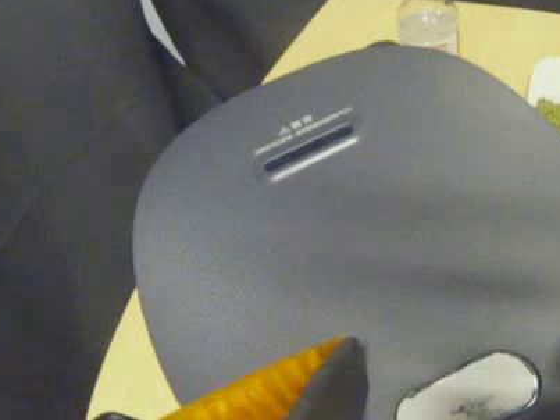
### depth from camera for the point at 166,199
9.4 inches

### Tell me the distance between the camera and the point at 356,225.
7.7 inches

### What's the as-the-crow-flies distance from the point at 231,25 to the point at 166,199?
27.5 inches

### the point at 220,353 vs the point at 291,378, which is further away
the point at 220,353

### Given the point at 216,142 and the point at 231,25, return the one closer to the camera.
the point at 216,142

